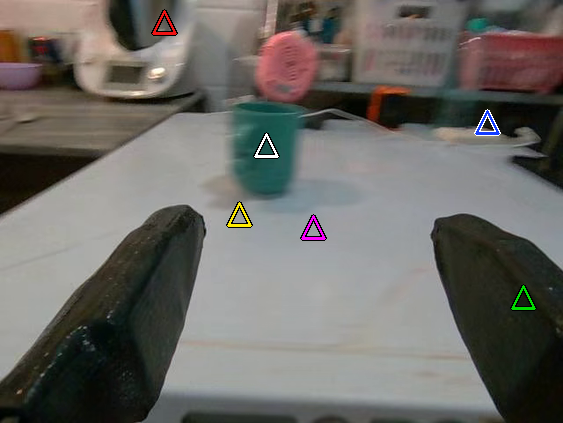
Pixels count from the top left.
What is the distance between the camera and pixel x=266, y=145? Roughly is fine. About 359mm.
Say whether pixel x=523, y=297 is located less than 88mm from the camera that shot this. Yes.
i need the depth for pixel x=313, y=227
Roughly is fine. About 336mm.
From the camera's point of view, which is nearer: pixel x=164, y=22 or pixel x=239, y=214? Pixel x=239, y=214.
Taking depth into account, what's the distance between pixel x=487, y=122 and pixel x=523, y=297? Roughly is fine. About 948mm.
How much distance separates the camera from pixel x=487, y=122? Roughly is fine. About 865mm.
